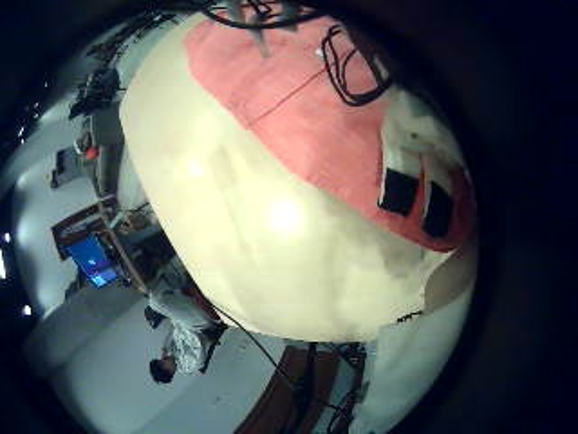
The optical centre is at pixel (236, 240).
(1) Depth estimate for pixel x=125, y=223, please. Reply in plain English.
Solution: 2070mm, roughly.
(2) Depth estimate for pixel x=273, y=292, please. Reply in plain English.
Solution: 207mm, roughly.
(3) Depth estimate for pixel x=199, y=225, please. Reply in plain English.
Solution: 229mm, roughly.
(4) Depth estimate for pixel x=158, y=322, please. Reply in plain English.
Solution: 1404mm, roughly.
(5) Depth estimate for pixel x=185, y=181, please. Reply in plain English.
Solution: 200mm, roughly.
